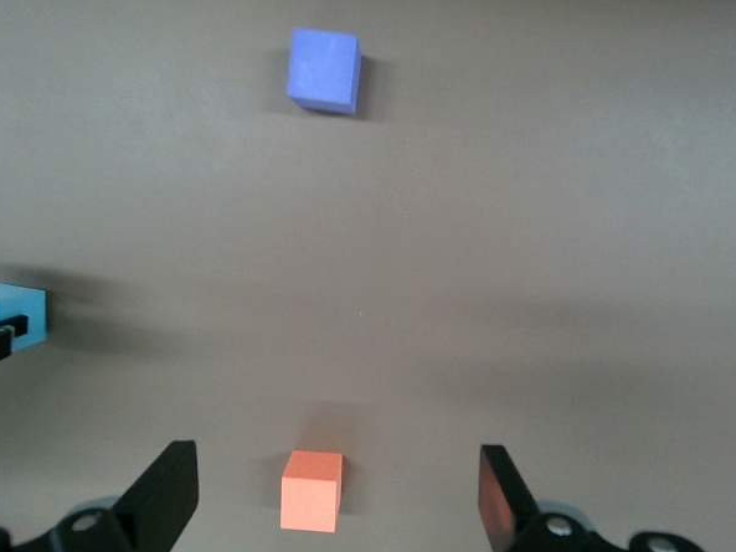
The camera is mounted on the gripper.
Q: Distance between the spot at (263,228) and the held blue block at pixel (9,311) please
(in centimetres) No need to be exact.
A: 27cm
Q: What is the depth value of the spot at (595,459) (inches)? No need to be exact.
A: 22in
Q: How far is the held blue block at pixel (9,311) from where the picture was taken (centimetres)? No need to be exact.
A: 50cm
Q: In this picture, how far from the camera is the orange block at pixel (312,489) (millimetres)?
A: 523mm
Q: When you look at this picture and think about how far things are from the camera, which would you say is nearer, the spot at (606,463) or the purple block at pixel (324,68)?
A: the purple block at pixel (324,68)
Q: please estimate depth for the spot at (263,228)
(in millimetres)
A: 530mm
